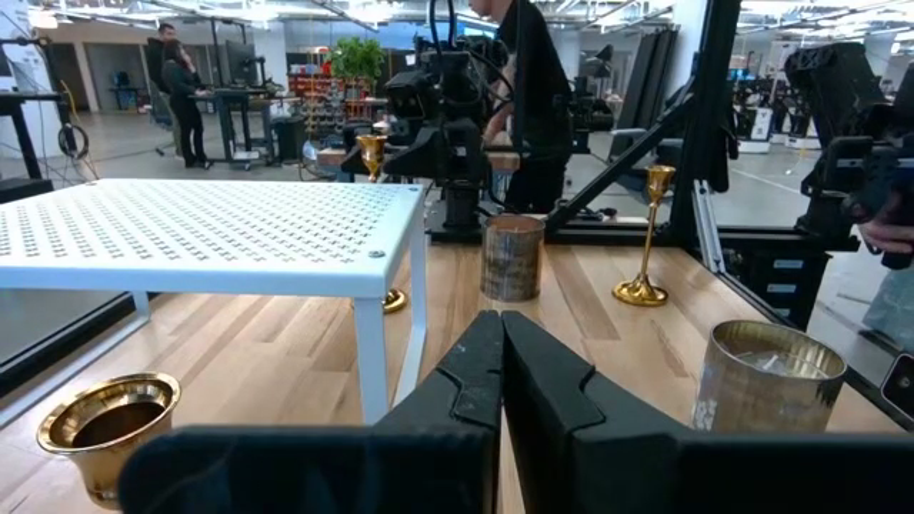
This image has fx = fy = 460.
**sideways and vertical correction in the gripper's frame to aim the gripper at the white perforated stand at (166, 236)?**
left 0.202 m, then down 0.032 m

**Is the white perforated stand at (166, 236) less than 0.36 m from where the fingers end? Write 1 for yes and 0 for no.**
1

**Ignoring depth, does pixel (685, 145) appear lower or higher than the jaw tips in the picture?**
higher

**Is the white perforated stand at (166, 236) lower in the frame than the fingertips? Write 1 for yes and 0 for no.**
0

